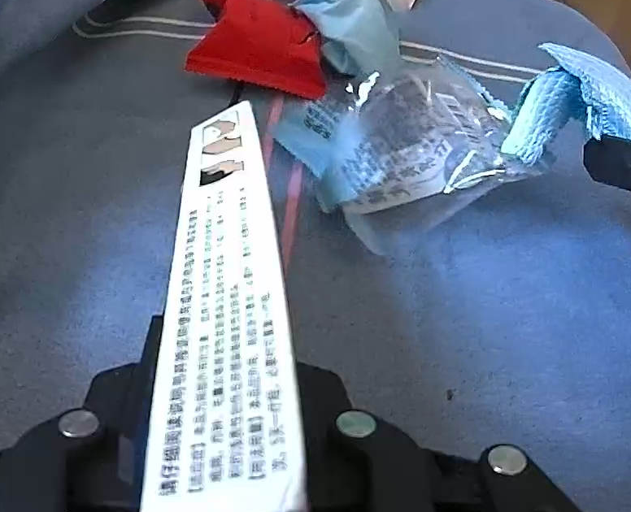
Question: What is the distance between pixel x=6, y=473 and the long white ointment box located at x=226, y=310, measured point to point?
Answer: Roughly 4.9 centimetres.

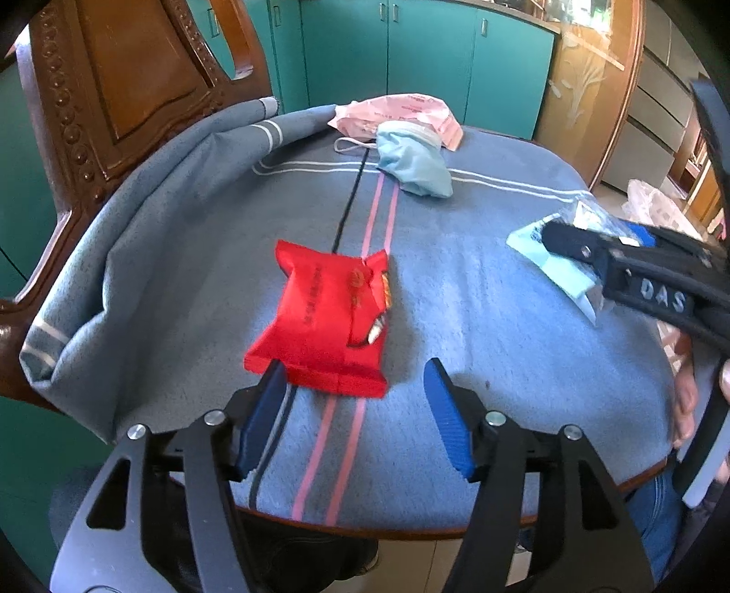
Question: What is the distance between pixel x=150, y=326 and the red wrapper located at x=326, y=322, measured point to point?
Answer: Roughly 12.4 centimetres.

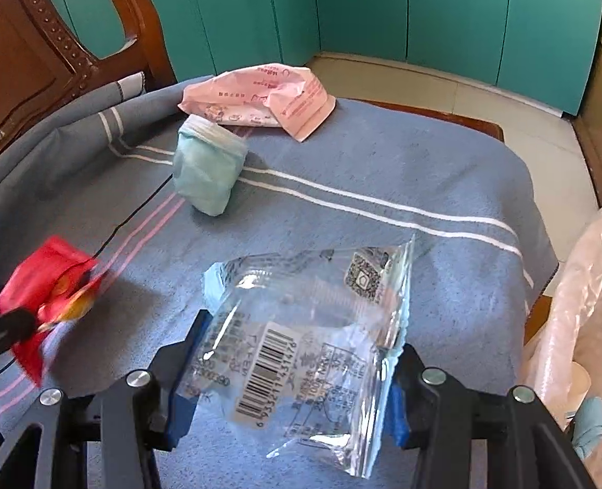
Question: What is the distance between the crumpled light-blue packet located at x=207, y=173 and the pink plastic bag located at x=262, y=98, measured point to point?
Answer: Roughly 10.4 centimetres.

